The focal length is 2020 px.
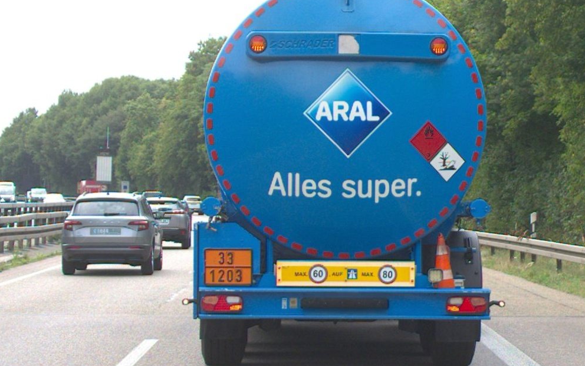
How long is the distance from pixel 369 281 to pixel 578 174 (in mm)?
44432

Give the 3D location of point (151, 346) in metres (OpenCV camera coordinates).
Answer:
(-1.46, 1.69, 21.00)

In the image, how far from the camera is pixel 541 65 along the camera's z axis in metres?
59.4

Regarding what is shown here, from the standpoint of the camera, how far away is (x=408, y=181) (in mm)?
16052

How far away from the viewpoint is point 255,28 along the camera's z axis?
1617 cm

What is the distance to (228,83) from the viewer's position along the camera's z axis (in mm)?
16346

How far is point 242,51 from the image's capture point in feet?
53.4

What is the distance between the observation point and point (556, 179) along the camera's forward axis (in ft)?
204

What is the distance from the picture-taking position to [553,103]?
59.8m

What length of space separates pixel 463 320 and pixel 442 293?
224 cm

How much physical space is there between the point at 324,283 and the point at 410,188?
1.03m

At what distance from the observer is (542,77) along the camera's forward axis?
59.6m

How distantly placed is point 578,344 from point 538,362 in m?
2.28

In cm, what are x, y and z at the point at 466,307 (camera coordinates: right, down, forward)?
(137, 98, 1591)

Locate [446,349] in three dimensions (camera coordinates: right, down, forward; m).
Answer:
(1.44, 1.55, 18.89)

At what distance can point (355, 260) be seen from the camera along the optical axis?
1623cm
